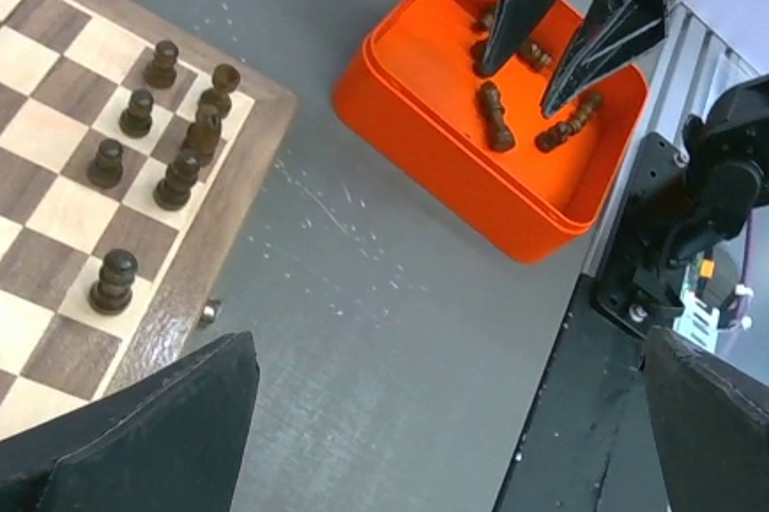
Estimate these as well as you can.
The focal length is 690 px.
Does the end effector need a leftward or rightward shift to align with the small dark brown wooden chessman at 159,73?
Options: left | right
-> left
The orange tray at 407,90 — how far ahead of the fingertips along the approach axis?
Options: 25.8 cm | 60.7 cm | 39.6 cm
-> 25.8 cm
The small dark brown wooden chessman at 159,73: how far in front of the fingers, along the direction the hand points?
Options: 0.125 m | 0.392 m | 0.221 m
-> 0.221 m
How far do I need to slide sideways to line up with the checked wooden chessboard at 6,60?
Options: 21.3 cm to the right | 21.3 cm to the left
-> 21.3 cm to the left
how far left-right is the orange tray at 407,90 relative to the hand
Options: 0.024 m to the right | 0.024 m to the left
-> 0.024 m to the left
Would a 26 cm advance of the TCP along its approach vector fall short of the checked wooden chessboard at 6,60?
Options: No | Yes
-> No
